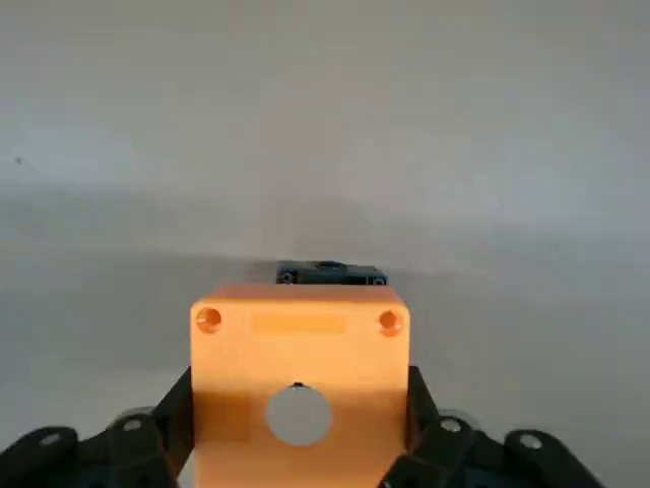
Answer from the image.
The depth at point (94, 336) is 265 millimeters.
The depth at point (499, 279) is 281 millimeters.
The depth at the box at (299, 357) is 124 millimeters.
The depth at point (254, 350) is 124 millimeters.
The depth at point (42, 324) is 262 millimeters.
The depth at point (371, 137) is 264 millimeters.
